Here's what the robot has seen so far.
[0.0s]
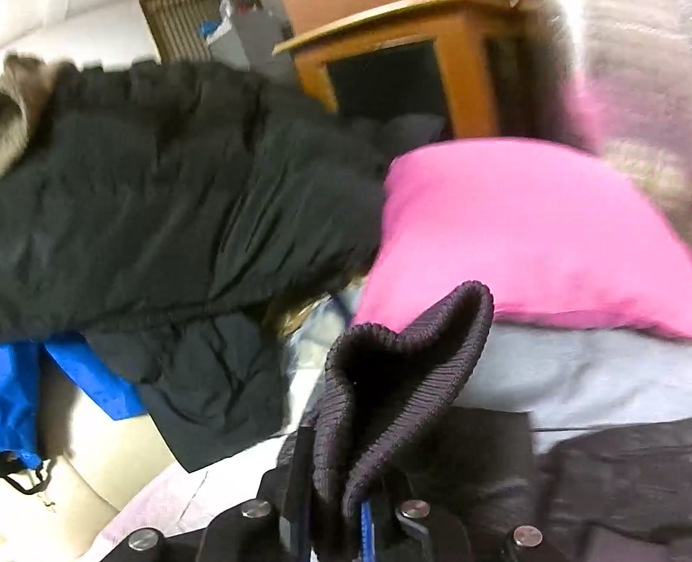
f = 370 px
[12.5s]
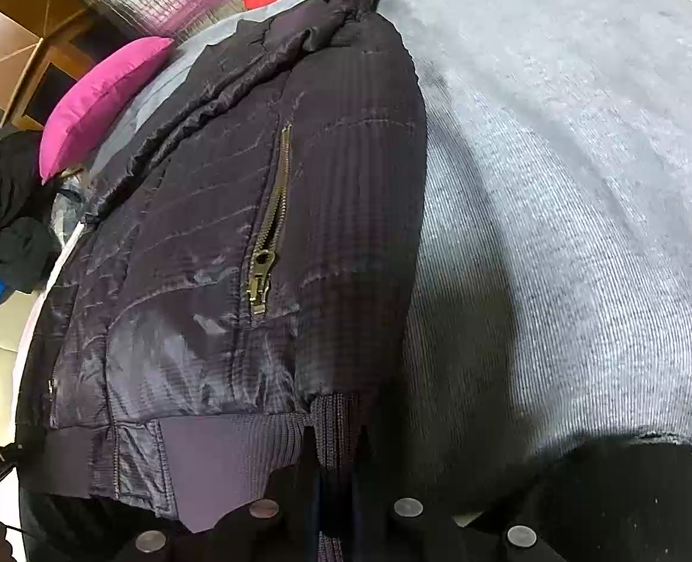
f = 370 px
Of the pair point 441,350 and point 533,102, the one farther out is point 533,102.
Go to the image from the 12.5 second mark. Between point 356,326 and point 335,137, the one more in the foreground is point 356,326.
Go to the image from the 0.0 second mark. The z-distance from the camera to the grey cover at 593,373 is 12 inches.
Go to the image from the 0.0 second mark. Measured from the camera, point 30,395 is 11 inches away.
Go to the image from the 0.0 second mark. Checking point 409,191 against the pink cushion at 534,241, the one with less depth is the pink cushion at 534,241.
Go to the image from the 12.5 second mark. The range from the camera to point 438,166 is 7 inches.
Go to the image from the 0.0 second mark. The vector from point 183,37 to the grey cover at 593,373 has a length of 165 inches.
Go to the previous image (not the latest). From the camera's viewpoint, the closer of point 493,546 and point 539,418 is point 493,546.
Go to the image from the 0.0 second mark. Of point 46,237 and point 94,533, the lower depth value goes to point 46,237.
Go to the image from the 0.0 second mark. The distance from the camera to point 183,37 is 116 inches.
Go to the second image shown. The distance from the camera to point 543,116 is 6 inches.
